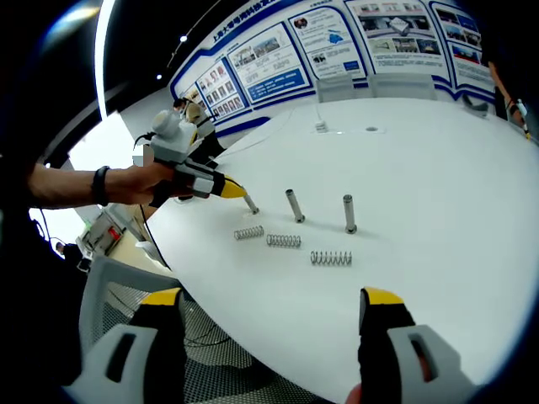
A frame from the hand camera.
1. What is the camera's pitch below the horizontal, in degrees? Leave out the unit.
33
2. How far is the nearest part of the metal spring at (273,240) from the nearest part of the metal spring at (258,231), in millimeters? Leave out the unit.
17
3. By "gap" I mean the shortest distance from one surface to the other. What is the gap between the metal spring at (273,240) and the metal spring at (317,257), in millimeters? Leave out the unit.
25
